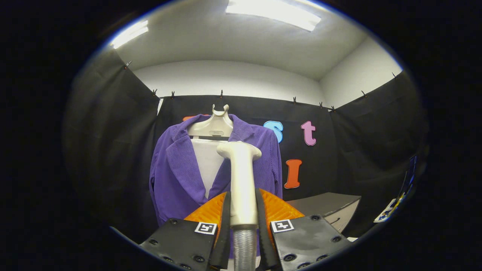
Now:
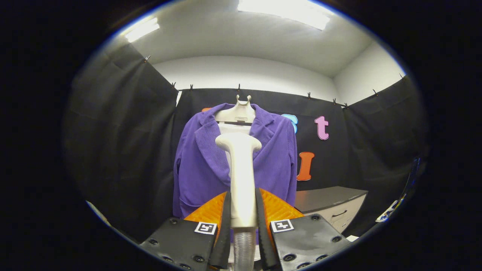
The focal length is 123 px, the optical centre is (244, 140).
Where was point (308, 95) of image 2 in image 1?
[293, 99]
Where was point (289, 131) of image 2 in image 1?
[272, 143]
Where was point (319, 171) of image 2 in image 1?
[307, 178]
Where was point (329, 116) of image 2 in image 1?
[316, 121]
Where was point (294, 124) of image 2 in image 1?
[279, 132]
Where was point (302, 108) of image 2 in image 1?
[287, 113]
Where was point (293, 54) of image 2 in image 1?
[278, 58]
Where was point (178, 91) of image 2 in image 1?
[160, 98]
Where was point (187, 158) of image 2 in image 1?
[160, 176]
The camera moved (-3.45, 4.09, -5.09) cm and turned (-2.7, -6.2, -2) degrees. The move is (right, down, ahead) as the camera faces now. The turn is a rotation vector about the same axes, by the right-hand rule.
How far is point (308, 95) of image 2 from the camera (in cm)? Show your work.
Match in image 1: (293, 99)
Lens distortion: too large to triangulate
Estimated depth ≈ 122.3 cm
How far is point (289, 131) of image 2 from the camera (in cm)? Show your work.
Match in image 1: (272, 143)
Lens distortion: small
Without the rotation = (272, 143) rotated by (2.7, 6.2, 2) degrees = (286, 138)
Shift in y = 138 - 131 = 7 px, too small to triangulate
Estimated depth ≈ 44.4 cm
